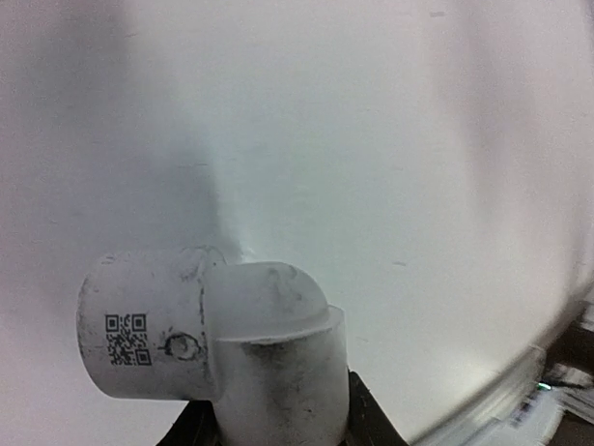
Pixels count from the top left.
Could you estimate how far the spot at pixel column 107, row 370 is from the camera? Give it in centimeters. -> 6.8 centimeters
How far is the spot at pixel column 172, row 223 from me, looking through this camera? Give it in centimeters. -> 14.6 centimeters
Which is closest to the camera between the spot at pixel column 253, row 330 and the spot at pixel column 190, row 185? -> The spot at pixel column 253, row 330
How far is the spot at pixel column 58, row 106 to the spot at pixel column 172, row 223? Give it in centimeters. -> 7.6 centimeters
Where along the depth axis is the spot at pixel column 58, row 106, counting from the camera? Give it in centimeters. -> 10.9 centimeters
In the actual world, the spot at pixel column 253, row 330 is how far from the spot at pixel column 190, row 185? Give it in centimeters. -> 9.9 centimeters
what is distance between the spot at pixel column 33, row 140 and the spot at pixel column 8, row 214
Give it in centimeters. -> 3.4 centimeters
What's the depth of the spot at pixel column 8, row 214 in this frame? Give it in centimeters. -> 10.3 centimeters
